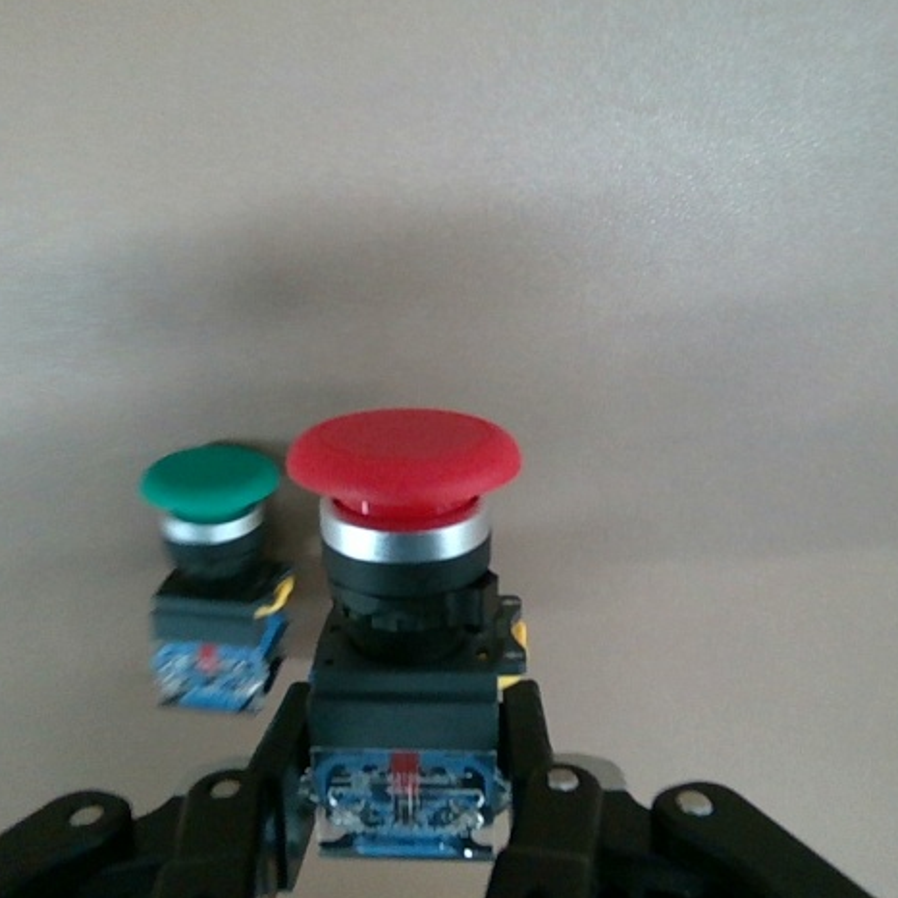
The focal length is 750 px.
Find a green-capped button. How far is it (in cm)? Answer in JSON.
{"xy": [207, 484], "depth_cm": 21.8}
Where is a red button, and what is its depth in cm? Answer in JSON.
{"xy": [403, 469], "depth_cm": 12.6}
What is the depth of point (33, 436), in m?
0.244
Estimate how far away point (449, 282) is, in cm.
22.0
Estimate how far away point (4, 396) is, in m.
0.241
